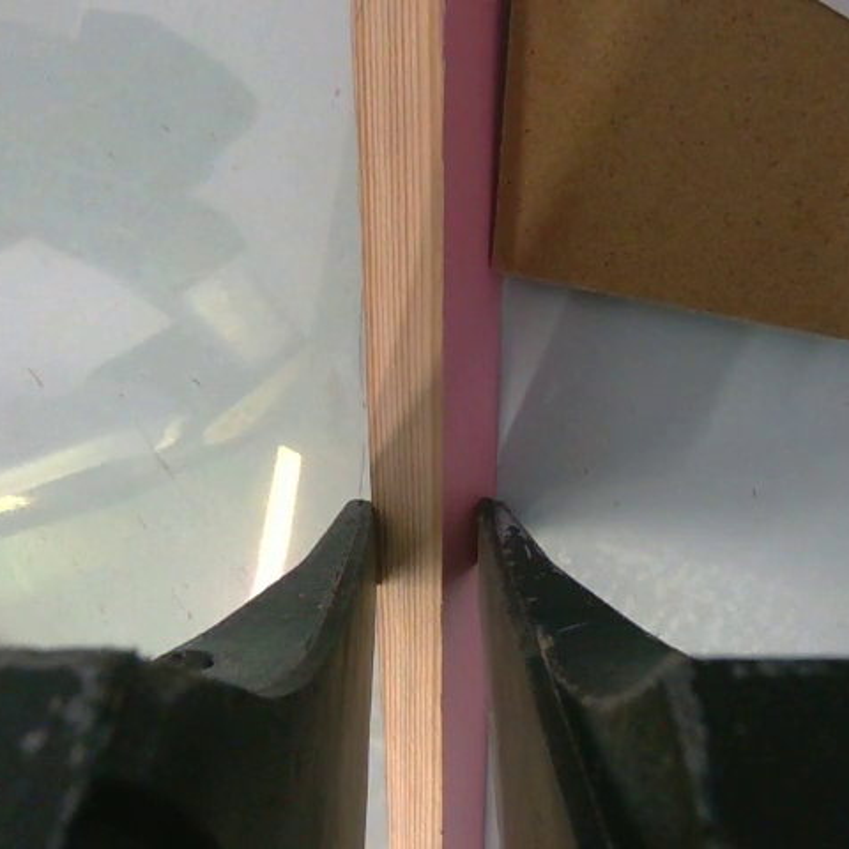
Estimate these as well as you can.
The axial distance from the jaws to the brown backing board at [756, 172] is 1.1 cm.
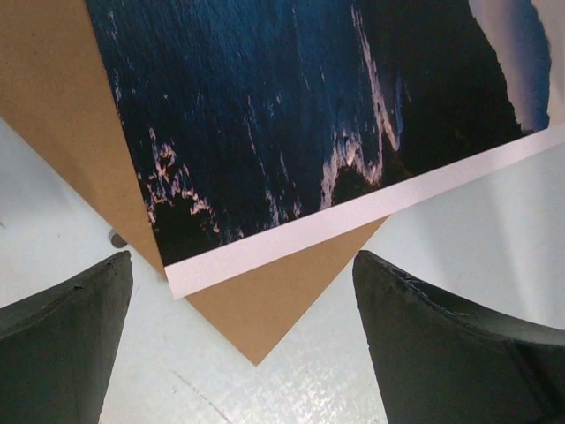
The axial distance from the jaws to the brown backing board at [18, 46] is 6.1 cm.
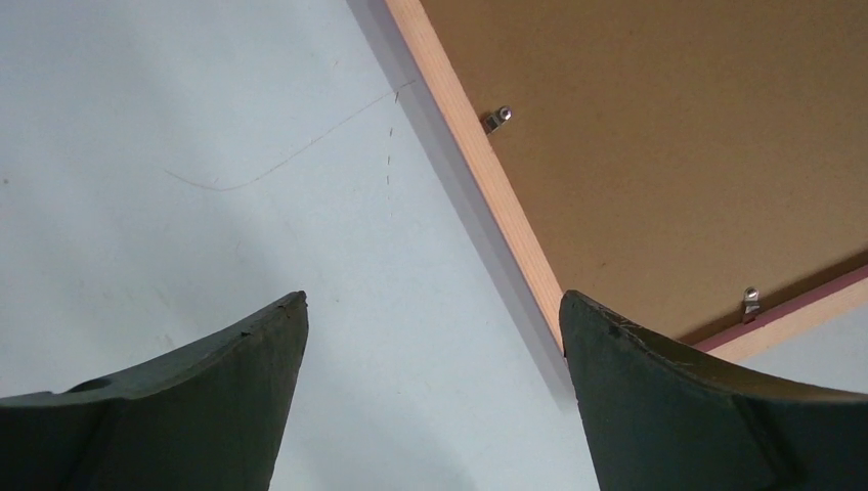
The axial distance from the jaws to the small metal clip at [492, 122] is 12.5 cm.
